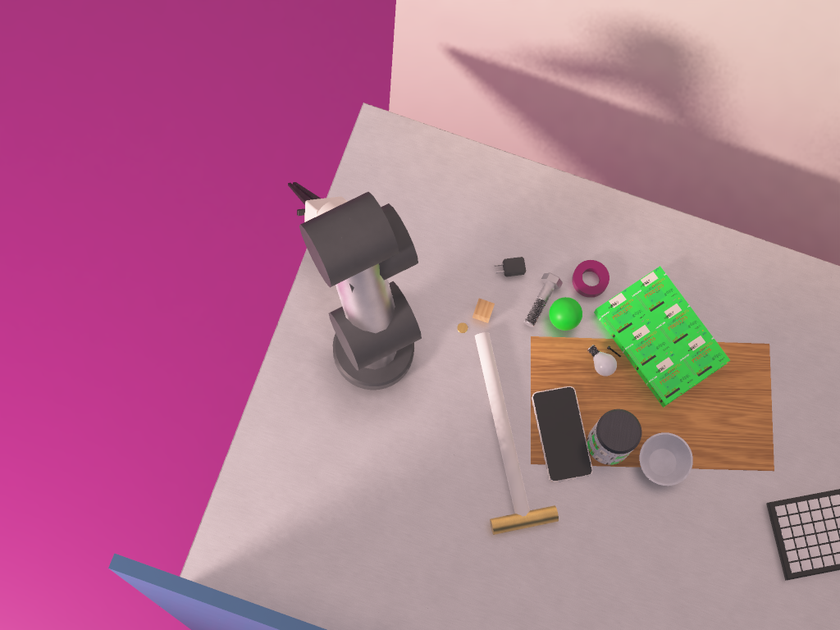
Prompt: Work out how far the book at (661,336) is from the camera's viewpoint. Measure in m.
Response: 2.71 m.

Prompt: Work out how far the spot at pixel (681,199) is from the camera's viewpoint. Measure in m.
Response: 3.29 m.

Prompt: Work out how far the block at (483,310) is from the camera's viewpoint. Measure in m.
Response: 2.71 m.

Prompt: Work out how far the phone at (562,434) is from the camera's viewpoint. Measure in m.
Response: 2.68 m.

